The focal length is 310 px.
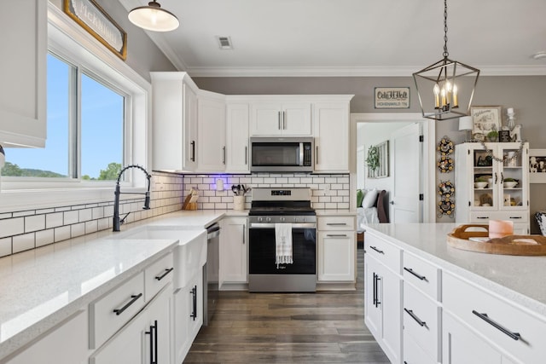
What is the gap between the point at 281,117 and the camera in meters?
3.74

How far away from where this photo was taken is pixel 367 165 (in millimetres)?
7254

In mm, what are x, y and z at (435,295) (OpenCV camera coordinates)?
(750, 524, 1453)

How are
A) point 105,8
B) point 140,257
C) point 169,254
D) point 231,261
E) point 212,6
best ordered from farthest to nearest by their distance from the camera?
point 231,261
point 212,6
point 105,8
point 169,254
point 140,257

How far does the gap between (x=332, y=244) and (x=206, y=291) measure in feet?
5.21

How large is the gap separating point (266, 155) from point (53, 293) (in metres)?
2.93

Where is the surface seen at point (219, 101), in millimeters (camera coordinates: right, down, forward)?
(-631, -958, 3725)

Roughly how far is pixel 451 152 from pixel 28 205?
4249mm

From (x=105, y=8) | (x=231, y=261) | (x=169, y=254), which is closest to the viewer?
(x=169, y=254)

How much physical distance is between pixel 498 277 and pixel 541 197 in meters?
3.85

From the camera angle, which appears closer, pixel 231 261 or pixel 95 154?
pixel 95 154

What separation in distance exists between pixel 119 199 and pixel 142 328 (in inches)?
44.6

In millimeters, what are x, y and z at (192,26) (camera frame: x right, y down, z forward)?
(-753, -1450, 2941)

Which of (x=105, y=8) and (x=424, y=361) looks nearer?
(x=424, y=361)

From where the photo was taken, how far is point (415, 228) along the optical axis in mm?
2234

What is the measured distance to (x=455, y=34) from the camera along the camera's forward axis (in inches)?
121

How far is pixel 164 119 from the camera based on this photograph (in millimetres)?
3057

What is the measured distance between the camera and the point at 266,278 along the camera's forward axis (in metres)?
3.45

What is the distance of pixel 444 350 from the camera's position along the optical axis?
1.37 m

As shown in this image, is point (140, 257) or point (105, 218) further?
point (105, 218)

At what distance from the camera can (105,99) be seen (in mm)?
2461

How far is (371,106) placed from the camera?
4.05 meters

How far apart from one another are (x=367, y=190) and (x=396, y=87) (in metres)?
3.11
